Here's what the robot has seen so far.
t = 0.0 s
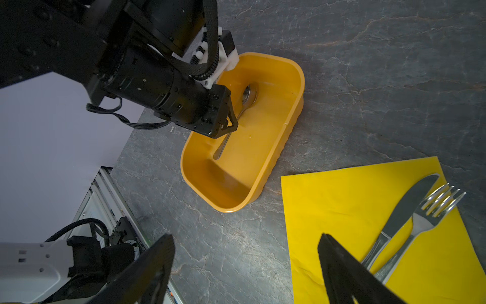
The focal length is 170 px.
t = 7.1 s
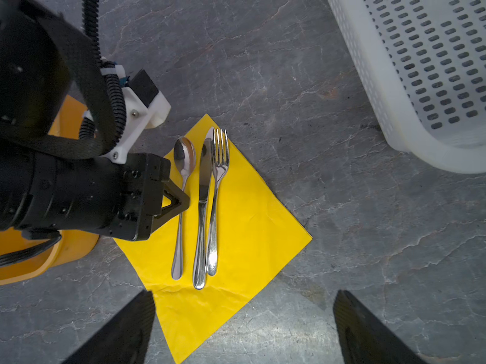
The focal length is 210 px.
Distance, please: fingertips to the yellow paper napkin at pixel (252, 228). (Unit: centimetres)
15.3

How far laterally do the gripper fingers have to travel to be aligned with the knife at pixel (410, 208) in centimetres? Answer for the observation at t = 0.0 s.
right 20.5

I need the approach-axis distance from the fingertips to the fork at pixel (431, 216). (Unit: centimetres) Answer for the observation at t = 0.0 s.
8.1

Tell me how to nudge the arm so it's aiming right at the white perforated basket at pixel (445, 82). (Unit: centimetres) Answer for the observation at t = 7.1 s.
right 21.1 and up 7.4

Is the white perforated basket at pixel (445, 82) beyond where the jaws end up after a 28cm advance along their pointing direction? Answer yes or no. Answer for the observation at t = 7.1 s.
no

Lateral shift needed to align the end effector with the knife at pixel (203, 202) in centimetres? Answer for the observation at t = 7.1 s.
left 4.7

